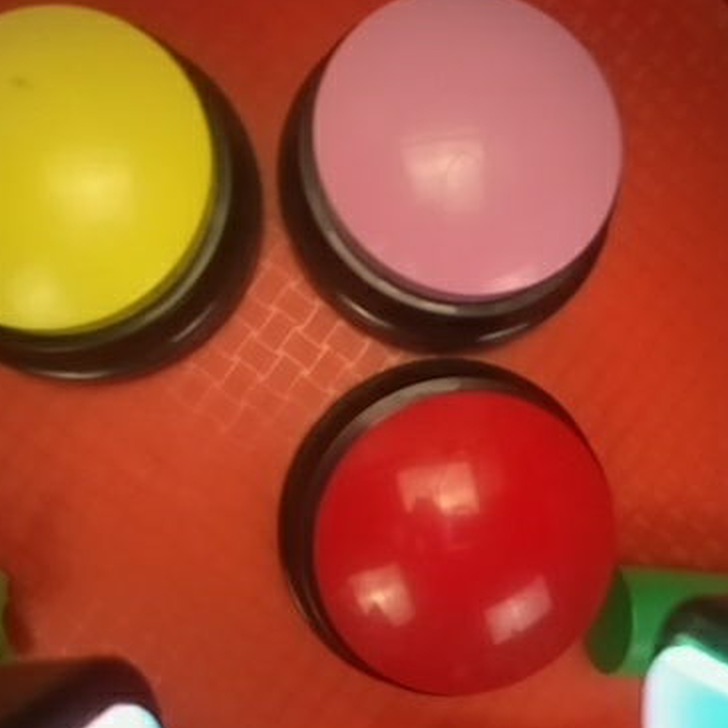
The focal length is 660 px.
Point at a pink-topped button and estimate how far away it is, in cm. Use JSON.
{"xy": [450, 160], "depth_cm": 13.6}
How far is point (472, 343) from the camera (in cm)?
16.2
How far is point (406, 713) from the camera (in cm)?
18.0
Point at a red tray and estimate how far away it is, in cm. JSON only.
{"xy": [711, 353], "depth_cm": 18.6}
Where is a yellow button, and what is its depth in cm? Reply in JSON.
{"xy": [46, 154], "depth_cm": 12.4}
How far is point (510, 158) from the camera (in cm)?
13.7
